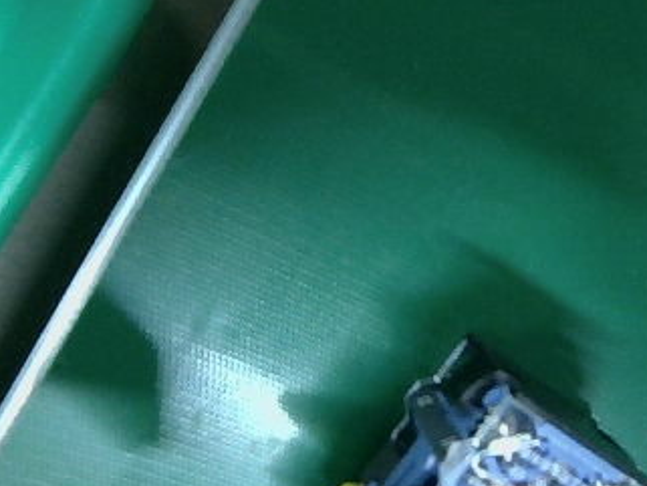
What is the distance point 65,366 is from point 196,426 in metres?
0.024

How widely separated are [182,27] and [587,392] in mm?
117

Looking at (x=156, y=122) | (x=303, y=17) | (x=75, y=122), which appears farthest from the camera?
(x=156, y=122)

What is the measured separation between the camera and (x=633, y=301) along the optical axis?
169 mm

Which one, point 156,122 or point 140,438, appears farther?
point 156,122

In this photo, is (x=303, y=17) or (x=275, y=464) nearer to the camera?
(x=303, y=17)

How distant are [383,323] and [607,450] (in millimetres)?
45

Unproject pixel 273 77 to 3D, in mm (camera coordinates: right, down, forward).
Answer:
(-8, -26, 150)

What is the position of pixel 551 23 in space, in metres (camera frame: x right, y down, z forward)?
(0.038, -0.037, 0.152)

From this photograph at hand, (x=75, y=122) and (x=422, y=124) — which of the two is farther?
(x=75, y=122)

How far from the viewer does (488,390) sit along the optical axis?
15.8 centimetres

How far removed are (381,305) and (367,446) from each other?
2.7 cm

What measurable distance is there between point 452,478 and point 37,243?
114mm

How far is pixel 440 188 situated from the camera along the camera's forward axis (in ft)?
0.520

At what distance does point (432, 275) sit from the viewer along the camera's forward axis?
16.3 centimetres

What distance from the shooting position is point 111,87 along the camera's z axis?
21.1cm

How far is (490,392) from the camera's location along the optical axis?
157mm

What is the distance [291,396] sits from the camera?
167mm

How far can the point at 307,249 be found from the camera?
0.159 metres

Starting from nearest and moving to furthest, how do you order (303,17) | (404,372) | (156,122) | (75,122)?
(303,17) → (404,372) → (75,122) → (156,122)

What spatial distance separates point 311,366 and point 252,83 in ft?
0.165

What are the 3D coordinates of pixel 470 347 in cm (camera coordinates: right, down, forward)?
(2.6, 1.9, 16.5)

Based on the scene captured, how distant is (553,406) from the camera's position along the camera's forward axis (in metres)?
0.160
